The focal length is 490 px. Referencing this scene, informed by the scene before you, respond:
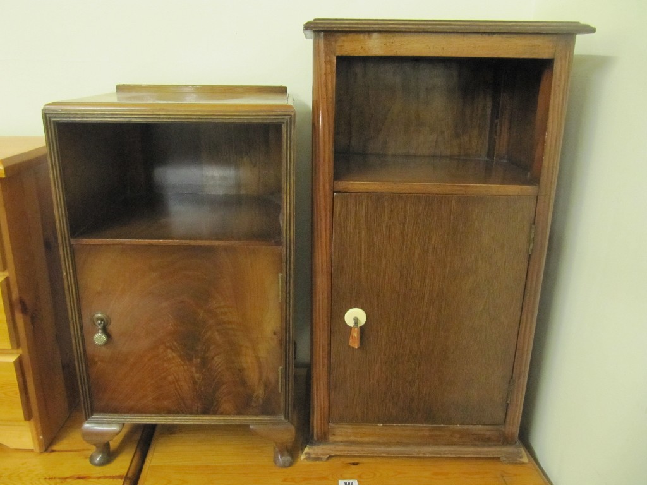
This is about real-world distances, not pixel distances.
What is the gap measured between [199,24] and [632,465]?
48.0 inches

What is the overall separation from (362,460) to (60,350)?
2.35 ft

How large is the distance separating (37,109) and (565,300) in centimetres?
129

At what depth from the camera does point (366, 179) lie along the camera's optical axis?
900 millimetres

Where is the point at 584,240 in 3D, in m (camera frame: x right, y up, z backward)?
(0.49, 0.00, -0.93)

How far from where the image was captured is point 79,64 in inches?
46.5

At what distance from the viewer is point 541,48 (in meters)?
0.83

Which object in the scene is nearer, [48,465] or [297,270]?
[48,465]

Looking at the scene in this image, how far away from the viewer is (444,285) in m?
0.93

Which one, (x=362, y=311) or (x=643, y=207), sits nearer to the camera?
(x=643, y=207)

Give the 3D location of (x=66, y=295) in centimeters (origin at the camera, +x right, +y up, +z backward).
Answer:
(-46, -10, -88)

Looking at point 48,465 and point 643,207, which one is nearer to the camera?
point 643,207

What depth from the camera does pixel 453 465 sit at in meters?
1.04

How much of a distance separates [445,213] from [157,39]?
80cm

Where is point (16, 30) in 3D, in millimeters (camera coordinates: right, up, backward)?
(-723, 500, -1158)

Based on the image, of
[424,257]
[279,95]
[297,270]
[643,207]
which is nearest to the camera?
[643,207]

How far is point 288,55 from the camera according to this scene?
1169 millimetres

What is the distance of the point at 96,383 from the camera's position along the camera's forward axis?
0.96m

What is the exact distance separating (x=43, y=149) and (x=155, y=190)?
0.26m

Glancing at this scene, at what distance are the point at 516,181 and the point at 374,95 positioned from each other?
15.8 inches

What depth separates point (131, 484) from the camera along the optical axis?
99 centimetres

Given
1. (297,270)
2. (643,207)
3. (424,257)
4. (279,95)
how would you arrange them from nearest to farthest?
(643,207)
(424,257)
(279,95)
(297,270)

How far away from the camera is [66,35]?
1161 millimetres
